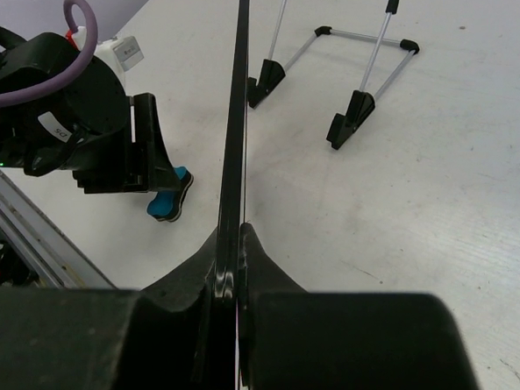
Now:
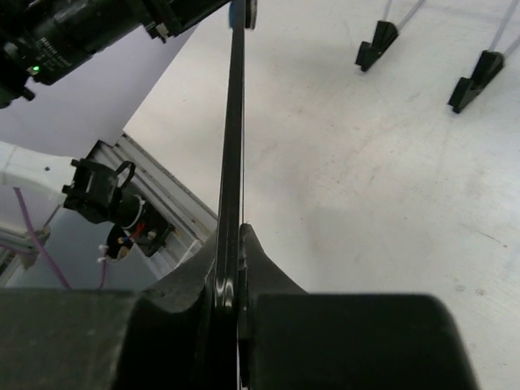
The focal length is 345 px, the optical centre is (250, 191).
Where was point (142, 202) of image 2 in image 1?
[0, 246]
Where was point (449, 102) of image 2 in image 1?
[327, 138]
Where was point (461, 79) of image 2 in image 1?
[336, 115]
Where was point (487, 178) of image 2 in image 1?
[363, 213]
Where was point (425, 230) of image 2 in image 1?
[307, 269]
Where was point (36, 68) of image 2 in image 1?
moved
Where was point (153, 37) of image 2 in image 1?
moved
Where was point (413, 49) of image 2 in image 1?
[298, 89]
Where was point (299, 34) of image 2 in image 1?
[194, 70]
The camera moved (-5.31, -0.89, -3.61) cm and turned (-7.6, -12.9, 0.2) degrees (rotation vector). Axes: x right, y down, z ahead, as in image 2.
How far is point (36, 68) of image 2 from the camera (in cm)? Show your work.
Match in image 1: it moved, so can't triangulate
Depth: about 28.7 cm
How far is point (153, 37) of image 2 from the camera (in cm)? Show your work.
Match in image 1: it moved, so can't triangulate
Depth: about 28.1 cm
